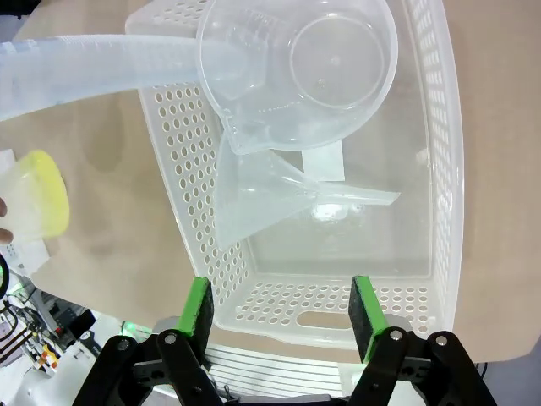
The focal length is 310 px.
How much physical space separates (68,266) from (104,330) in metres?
0.332

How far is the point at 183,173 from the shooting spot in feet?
0.800

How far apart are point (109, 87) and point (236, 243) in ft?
0.671

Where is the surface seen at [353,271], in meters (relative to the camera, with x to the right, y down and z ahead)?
(0.080, 0.063, 0.290)

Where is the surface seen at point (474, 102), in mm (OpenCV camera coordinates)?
(158, -82, 192)

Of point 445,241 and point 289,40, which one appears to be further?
point 289,40

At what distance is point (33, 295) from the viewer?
4.347 ft

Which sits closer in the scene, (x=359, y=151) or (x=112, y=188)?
(x=359, y=151)

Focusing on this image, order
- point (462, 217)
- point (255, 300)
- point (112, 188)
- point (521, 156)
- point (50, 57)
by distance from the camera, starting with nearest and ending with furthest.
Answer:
point (50, 57) → point (462, 217) → point (521, 156) → point (255, 300) → point (112, 188)

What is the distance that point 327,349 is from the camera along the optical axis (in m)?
0.346

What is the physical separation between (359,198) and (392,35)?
5.52 inches

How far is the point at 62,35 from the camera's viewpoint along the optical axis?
0.310 meters

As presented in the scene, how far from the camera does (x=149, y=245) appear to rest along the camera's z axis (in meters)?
0.392

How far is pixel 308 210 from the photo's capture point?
11.13 inches

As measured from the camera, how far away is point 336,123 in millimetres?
240

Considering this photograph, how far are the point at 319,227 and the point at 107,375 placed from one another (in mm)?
233

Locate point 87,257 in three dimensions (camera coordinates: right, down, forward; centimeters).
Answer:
(-33.7, 9.1, 48.1)

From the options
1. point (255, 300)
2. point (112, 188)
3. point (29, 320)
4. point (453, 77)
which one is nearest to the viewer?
point (453, 77)

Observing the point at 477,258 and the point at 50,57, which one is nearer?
the point at 50,57

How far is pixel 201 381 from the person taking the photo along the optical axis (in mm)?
78

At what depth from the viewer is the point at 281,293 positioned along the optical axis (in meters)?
0.301

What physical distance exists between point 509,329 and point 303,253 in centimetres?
25.5

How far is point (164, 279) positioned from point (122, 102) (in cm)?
24.6
